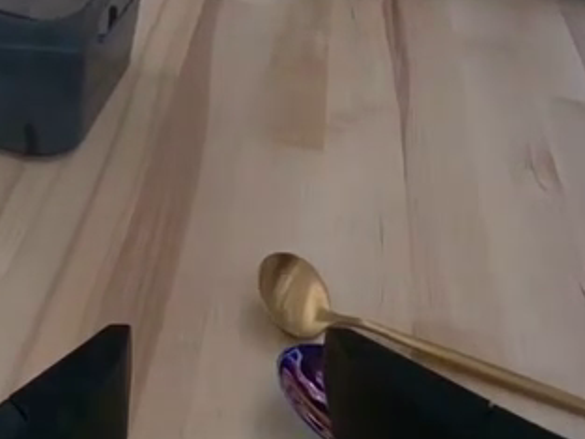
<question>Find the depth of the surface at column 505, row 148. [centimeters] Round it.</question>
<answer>approx. 40 cm</answer>
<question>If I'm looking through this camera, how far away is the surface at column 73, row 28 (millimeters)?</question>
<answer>approx. 260 mm</answer>
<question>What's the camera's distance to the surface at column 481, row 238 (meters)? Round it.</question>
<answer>approx. 0.34 m</answer>
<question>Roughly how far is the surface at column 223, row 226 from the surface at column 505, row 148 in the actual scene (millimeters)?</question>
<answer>approx. 192 mm</answer>
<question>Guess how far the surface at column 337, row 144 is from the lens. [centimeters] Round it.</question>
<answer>approx. 36 cm</answer>
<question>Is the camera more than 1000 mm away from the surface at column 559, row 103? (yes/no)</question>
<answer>no</answer>
